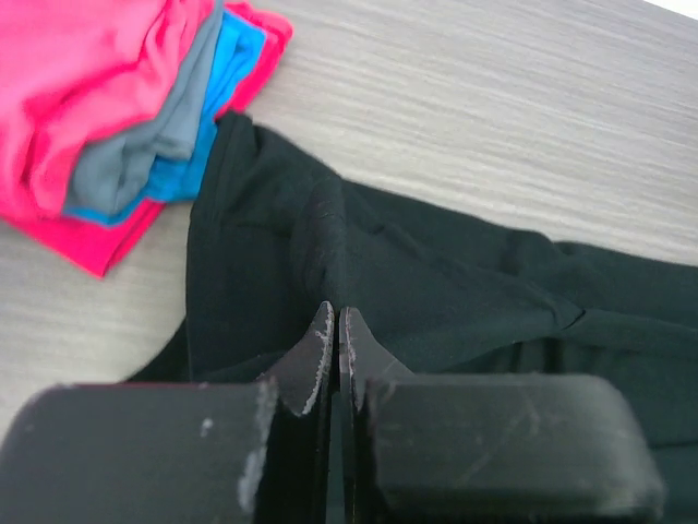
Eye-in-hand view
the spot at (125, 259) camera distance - 10.6 in
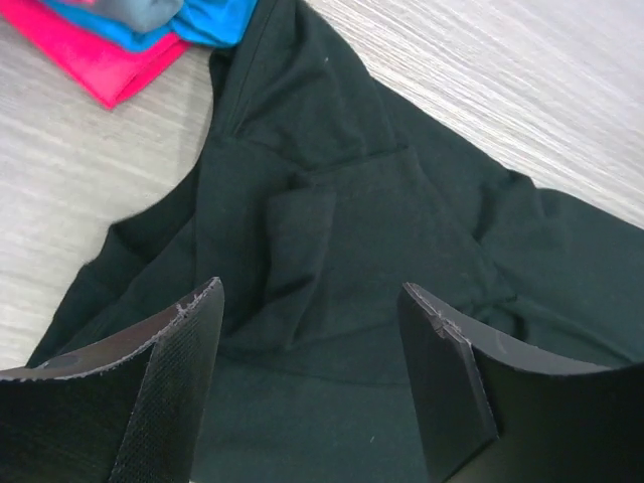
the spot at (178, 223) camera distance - 8.7 in
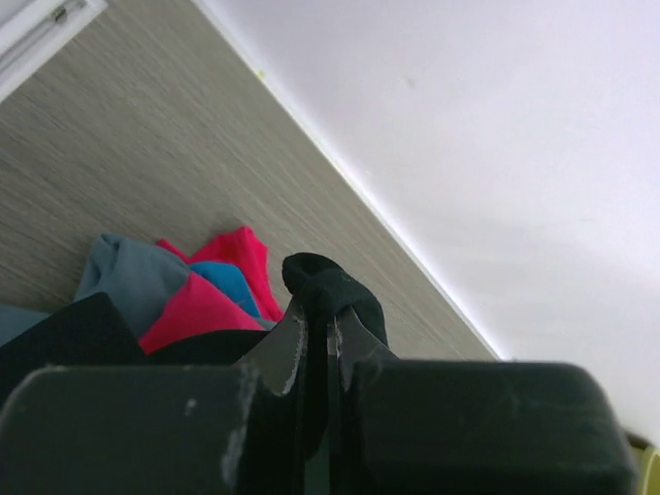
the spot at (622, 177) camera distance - 10.5 in
